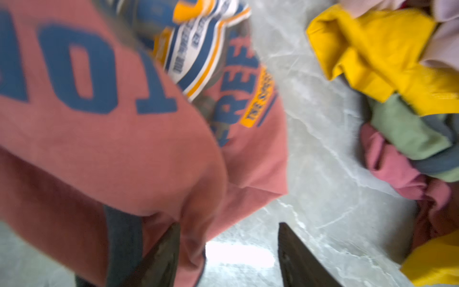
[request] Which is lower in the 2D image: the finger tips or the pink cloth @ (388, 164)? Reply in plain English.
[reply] In the 2D image, the finger tips appear lower than the pink cloth @ (388, 164).
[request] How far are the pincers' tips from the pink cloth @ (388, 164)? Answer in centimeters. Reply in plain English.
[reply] It measures 19.6 cm.
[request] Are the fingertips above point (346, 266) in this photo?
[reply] Yes.
